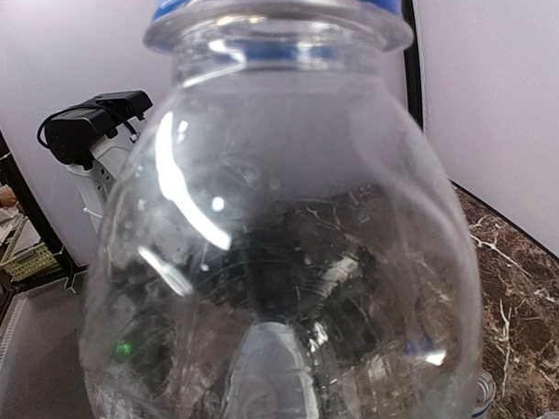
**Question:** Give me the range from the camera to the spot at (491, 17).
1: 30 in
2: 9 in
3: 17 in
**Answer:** 3

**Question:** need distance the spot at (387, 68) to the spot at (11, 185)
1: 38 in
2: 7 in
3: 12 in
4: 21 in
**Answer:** 1

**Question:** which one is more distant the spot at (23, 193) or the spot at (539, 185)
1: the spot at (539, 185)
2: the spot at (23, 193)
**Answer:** 2

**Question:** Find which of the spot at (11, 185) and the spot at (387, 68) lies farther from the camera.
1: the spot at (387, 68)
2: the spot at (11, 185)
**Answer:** 1

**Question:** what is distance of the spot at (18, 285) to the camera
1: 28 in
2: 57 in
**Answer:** 1

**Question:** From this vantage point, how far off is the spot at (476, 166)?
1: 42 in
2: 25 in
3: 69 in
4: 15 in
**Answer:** 2

